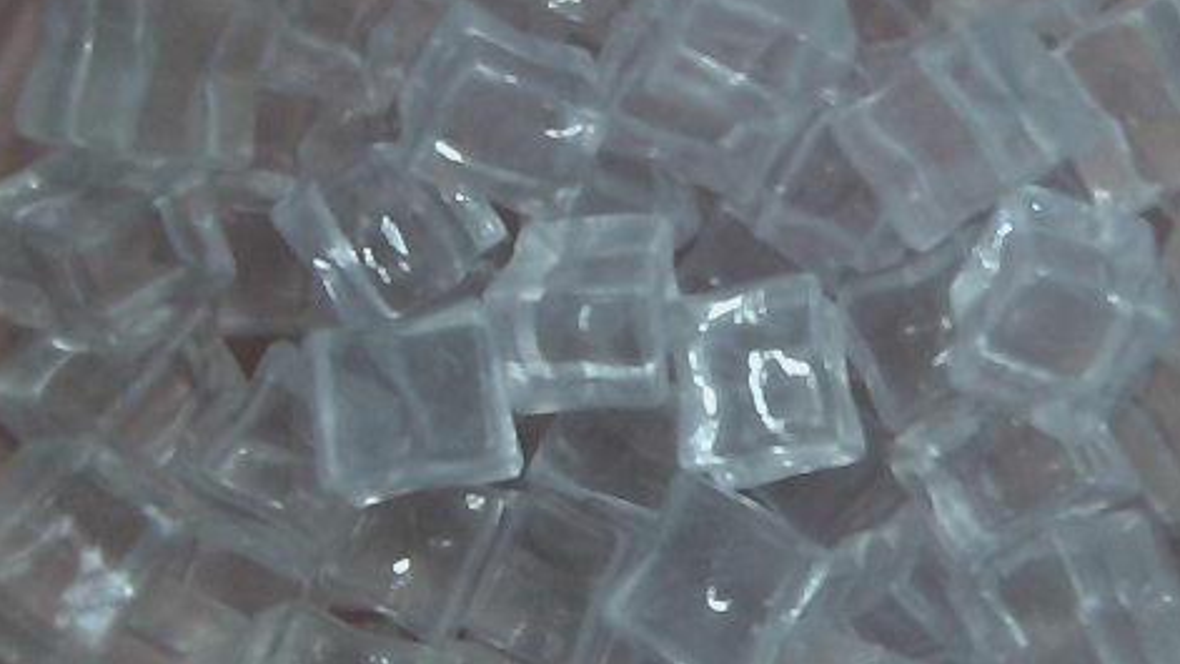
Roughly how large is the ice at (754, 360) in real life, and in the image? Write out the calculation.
True span ~ 2.7 cm
Edge pixels: (740, 288), (778, 477)
Span in the image = sqrt((778 - 740)**2 + (477 - 288)**2) = 193 px
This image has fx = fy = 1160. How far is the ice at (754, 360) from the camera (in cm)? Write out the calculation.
Depth = focal length * true span / span in the image = 1160 * 2.7 / 193 = 16.2 cm
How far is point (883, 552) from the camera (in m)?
0.166
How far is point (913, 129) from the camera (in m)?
0.158
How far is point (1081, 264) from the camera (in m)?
0.155
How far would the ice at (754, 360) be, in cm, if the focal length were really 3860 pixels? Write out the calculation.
Depth = focal length * true span / span in the image = 3860 * 2.7 / 193 = 54.0 cm
